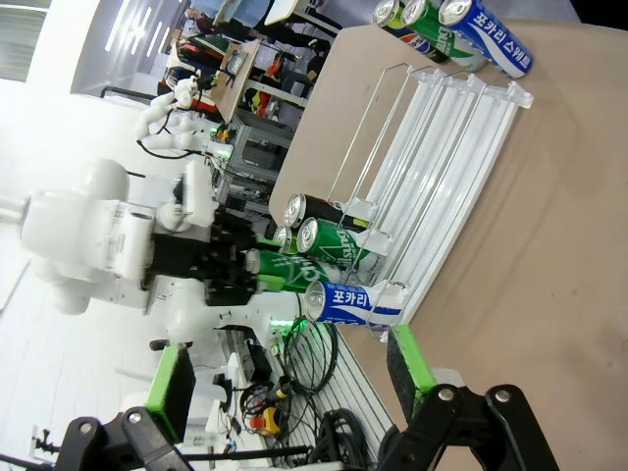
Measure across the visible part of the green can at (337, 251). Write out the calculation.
True span ≈ 5.2 cm
Endpoints: (333, 263), (346, 229)
Span in the image = √((346 - 333)² + (263 - 229)²) = 36 px
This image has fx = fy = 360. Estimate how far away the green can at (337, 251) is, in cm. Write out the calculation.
Depth = focal length · true span / span in the image = 360 · 5.2 / 36 = 52.0 cm
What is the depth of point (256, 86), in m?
2.282
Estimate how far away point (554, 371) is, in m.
0.286
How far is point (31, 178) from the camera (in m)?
3.176
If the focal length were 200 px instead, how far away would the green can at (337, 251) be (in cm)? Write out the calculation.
Depth = focal length · true span / span in the image = 200 · 5.2 / 36 = 28.9 cm
